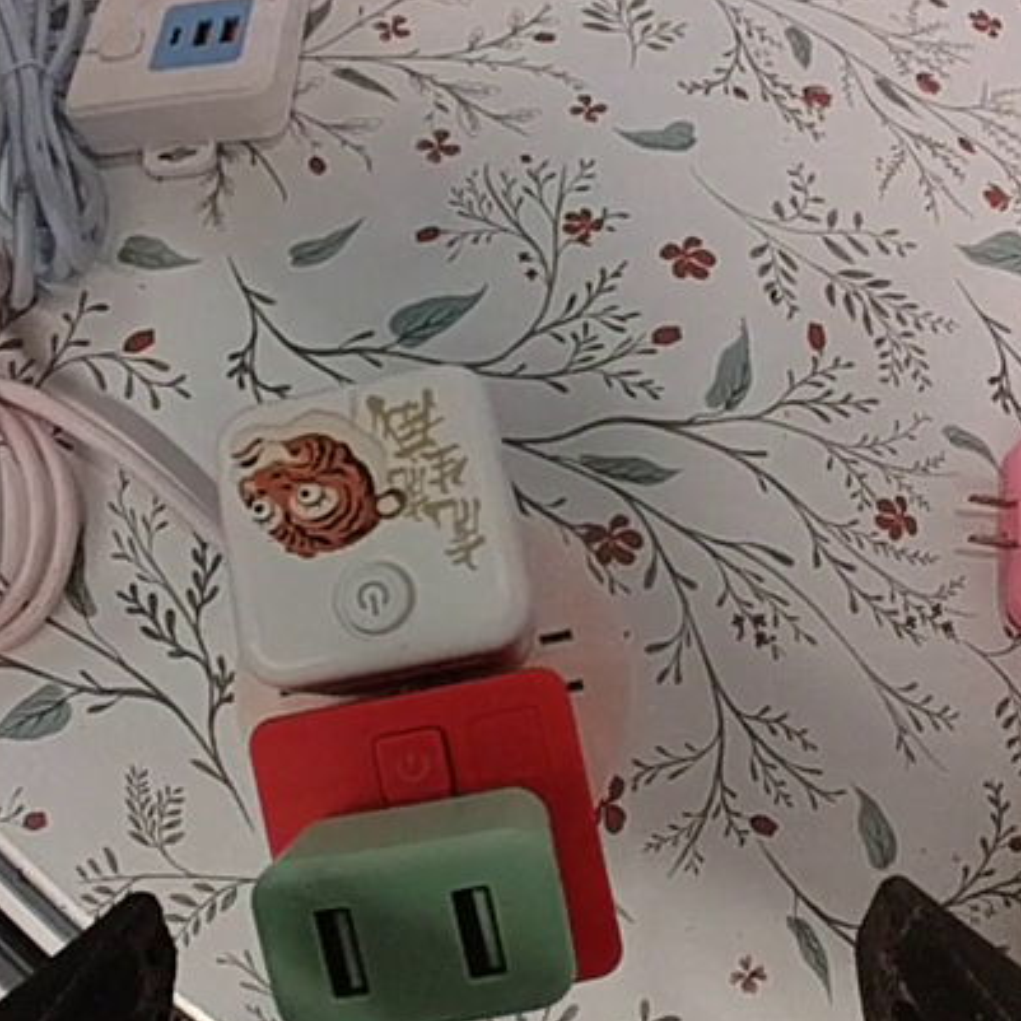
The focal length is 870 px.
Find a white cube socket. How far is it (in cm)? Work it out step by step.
Location: (375, 541)
Endpoints: (350, 388), (392, 677)
Size in pixels = √((392 - 350)² + (677 - 388)²) = 292 px
True size ≈ 5.6 cm
Depth = focal length × true size / size in pixels = 870 × 5.6 / 292 = 16.7 cm
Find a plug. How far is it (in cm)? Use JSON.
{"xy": [418, 915], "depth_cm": 10.0}
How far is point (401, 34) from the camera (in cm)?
29.4
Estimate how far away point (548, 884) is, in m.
0.101
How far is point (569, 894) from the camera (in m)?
0.140
